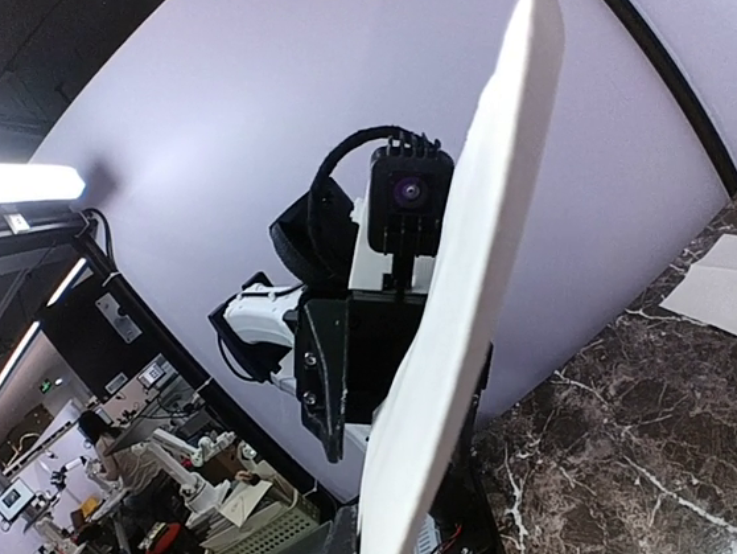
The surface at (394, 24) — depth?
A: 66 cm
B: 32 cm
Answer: A
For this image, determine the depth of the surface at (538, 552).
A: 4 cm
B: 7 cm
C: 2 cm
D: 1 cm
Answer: B
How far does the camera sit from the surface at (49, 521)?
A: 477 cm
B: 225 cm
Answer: B
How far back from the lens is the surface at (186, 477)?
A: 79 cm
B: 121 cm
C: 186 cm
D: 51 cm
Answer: B
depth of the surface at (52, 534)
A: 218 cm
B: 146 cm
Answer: A
